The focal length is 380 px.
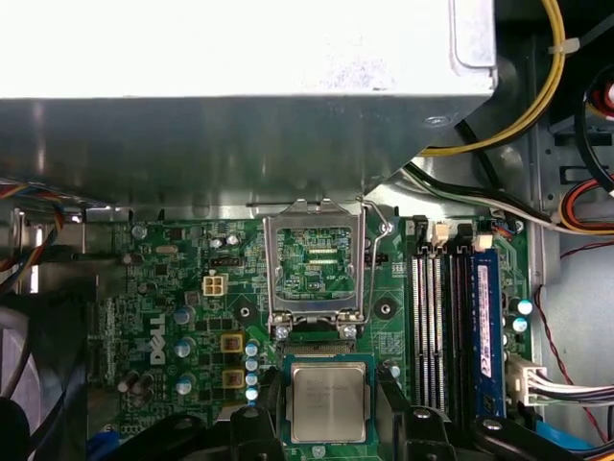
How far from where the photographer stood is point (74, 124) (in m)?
0.08

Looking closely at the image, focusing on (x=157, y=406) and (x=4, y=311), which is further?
(x=157, y=406)

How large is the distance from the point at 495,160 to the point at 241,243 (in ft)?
0.51

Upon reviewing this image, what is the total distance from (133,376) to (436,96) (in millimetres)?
197

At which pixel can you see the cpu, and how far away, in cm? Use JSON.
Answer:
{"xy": [329, 401], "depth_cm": 15.0}

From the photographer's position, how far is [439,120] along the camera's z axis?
79 mm

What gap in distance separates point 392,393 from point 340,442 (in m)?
0.04

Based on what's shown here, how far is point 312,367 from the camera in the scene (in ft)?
0.50

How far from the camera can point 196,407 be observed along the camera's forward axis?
20.0 cm

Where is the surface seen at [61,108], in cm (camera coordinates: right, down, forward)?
(-4.5, -2.3, 6.8)

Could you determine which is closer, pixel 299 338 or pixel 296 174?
pixel 296 174

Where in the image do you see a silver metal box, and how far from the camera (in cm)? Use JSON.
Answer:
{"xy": [241, 106], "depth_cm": 6.9}

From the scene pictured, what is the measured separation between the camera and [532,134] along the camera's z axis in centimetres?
22.0

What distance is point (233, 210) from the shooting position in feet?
0.69

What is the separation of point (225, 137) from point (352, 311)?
0.14 meters

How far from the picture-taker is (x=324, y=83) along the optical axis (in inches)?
2.55

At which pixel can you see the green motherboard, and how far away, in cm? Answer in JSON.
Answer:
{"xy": [173, 289], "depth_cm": 20.2}

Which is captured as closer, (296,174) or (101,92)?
(101,92)

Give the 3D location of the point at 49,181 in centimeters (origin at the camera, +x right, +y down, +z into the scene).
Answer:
(-9.2, -1.9, 13.4)

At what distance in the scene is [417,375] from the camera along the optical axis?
20.1 cm
